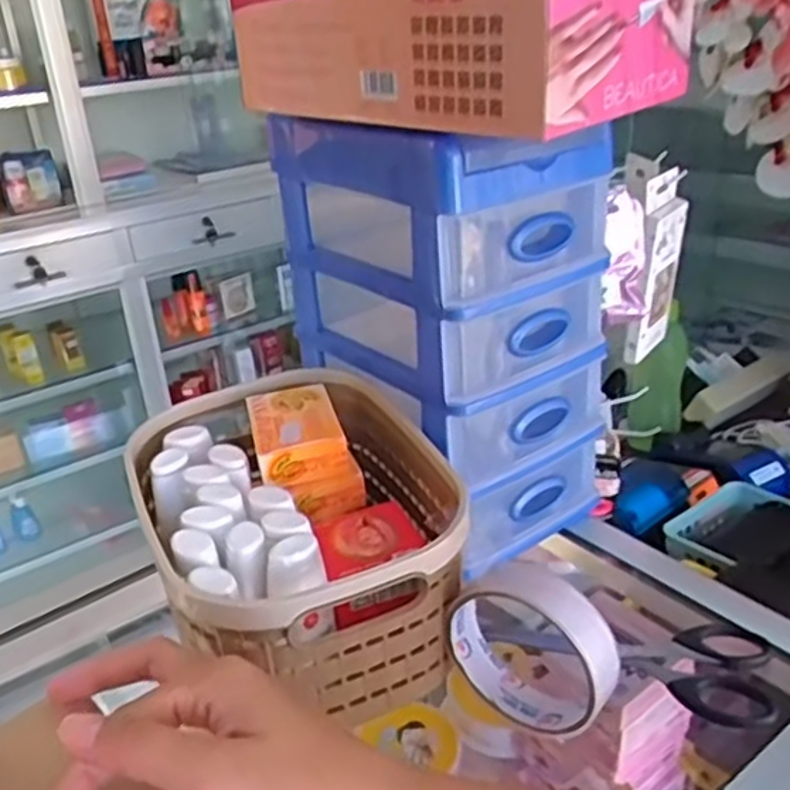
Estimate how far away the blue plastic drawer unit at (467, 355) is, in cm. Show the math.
Edges: (464, 136), (464, 578)
True span ~ 29.0 cm
Span in the image = 578 - 136 = 442 px
Focal length ~ 840 px
Depth = focal length * true span / span in the image = 840 * 29.0 / 442 = 55.1 cm
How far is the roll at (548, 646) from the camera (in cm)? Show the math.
Edges: (464, 589), (605, 705)
True span ~ 8.9 cm
Span in the image = sqrt((605 - 464)**2 + (705 - 589)**2) = 183 px
Depth = focal length * true span / span in the image = 840 * 8.9 / 183 = 40.9 cm
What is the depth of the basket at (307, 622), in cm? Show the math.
Edges: (347, 371), (347, 724)
True span ~ 20.0 cm
Span in the image = 724 - 371 = 353 px
Depth = focal length * true span / span in the image = 840 * 20.0 / 353 = 47.6 cm
